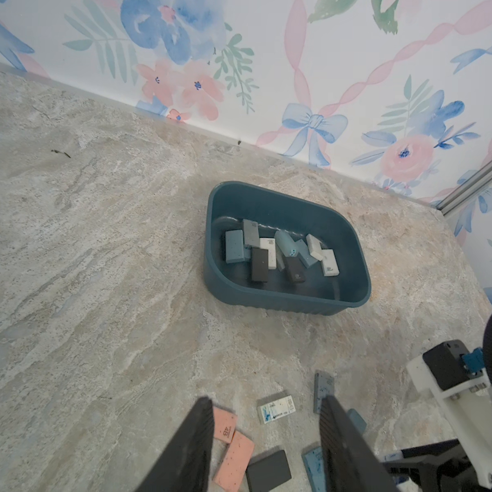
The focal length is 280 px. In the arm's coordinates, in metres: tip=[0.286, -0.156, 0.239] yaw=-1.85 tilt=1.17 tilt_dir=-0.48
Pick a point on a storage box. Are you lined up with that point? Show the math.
Storage box: pixel (263, 297)
Going straight down, the gripper lands at: (168, 450)
Gap right in the image ≈ 0.071 m
Gap up in the image ≈ 0.139 m
Image right, in the arm's axes = (cos(yaw), sin(yaw)) = (cos(-1.85), sin(-1.85)) = (-0.276, -0.961)
Image up, in the arm's axes = (-sin(yaw), cos(yaw)) = (0.961, -0.276)
Move = gap right × image right + gap up × image up = 0.071 × (-0.276, -0.961) + 0.139 × (0.961, -0.276) = (0.114, -0.107) m
New position = tip + move = (0.286, -0.156) + (0.114, -0.107) = (0.400, -0.263) m
Length of the move = √(0.114² + (-0.107)²) = 0.156 m
Lined up (within 0.02 m)? 0.156 ≥ 0.02, so no
